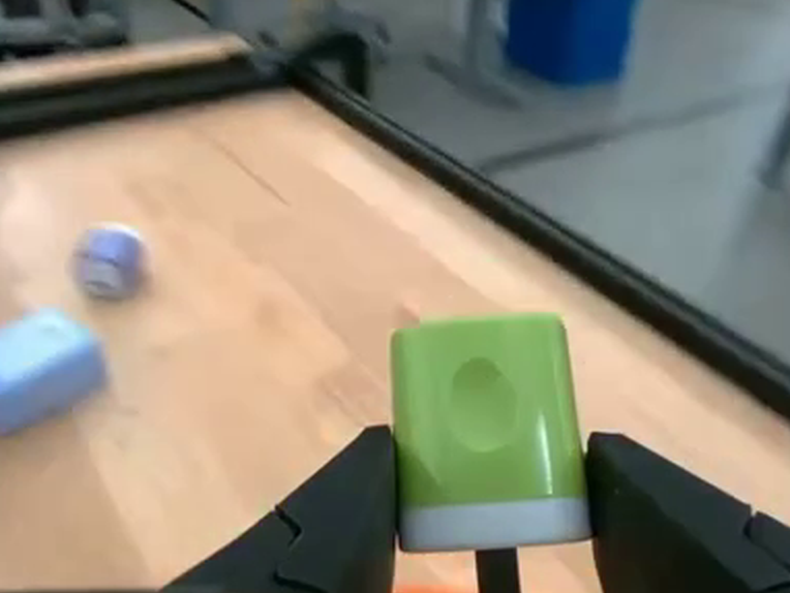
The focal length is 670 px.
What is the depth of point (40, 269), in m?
0.407
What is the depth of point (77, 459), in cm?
30.1
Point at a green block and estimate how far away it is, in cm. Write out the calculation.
Position in the image: (491, 472)
Endpoints: (478, 319), (496, 548)
Apparent size = √((496 − 478)² + (548 − 319)²) = 230 px
Physical size ≈ 3.4 cm
Distance from the camera = focal length × physical size ÷ apparent size = 670 × 3.4 ÷ 230 = 9.9 cm
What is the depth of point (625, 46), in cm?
324.7
